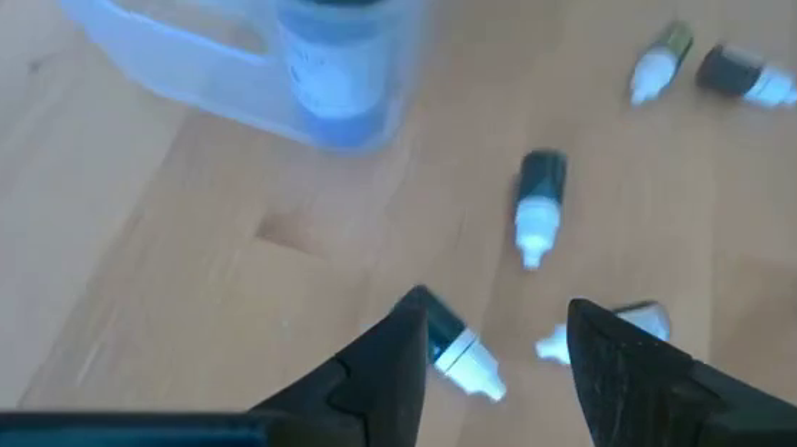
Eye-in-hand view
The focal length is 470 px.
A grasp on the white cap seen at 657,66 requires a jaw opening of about 1.7 cm.
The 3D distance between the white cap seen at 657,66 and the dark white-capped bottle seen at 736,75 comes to 4.4 cm.
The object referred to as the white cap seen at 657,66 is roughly 2.7 cm long.
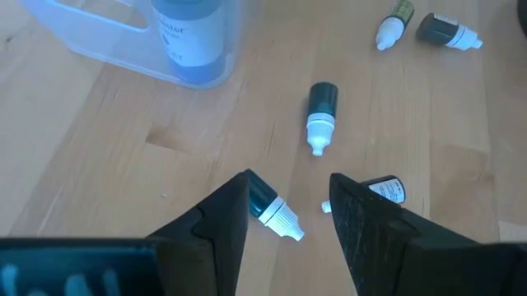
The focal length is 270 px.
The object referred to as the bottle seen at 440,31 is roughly 5.1 cm long.
